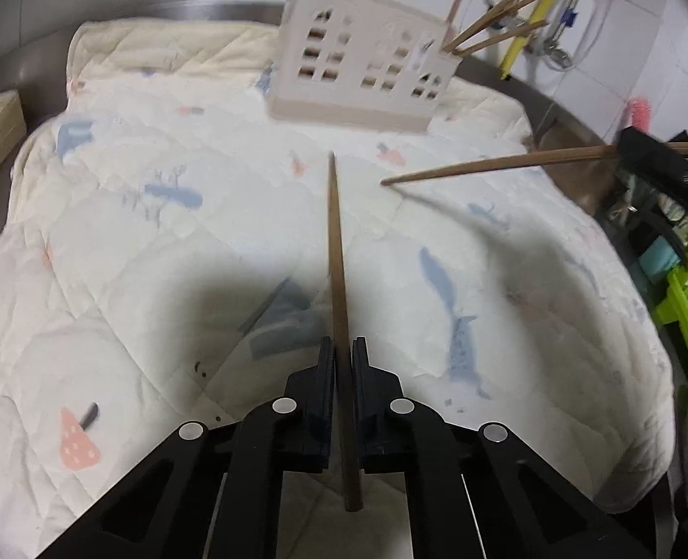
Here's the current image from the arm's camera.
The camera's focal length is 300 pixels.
3D dist the quilted mat at [145, 247] to the spot at [191, 38] - 261 millimetres
sensor-to-spot at [134, 355] distance - 106 millimetres
closer: the quilted mat at [145, 247] or the cream utensil holder at [361, 80] - the quilted mat
spatial distance the spot at [288, 241] to the cream utensil holder at [361, 80] - 187 millimetres
